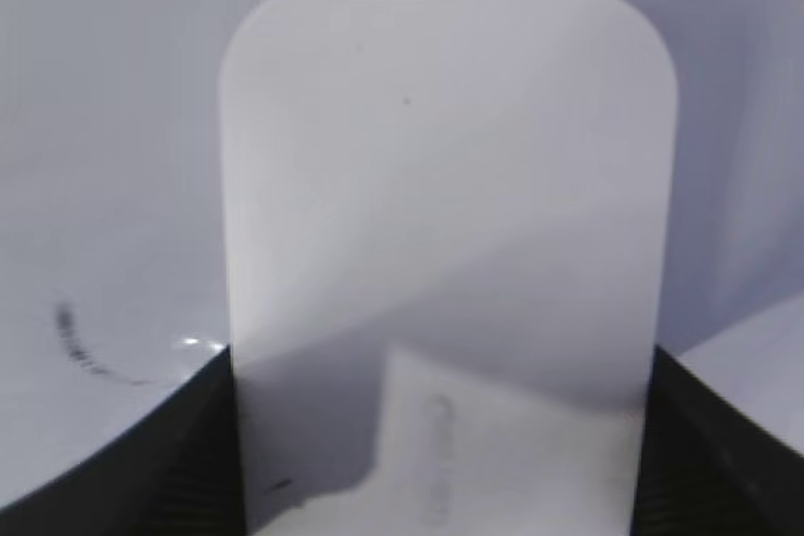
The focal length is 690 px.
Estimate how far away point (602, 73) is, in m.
0.089
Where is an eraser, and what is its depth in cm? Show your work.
Position in the image: (447, 206)
Edges: (229, 289), (658, 289)
Size in the image = 658 - 229 = 429 px
True size: about 6.0 cm
Depth = focal length * true size / size in the image = 690 * 6.0 / 429 = 9.7 cm
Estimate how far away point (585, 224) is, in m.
0.094
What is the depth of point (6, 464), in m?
0.153
